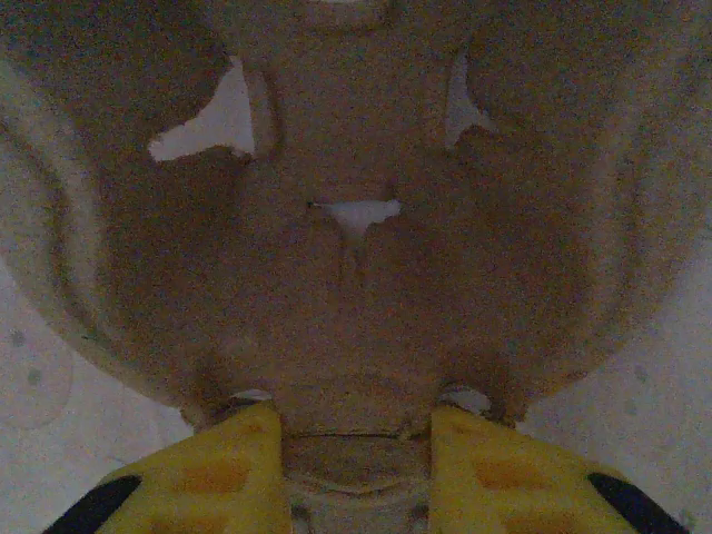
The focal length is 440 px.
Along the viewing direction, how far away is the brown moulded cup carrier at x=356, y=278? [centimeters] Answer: 10.2 cm
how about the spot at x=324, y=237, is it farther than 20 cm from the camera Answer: no
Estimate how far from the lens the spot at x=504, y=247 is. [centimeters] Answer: 9.9 cm
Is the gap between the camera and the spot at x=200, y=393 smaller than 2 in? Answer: no
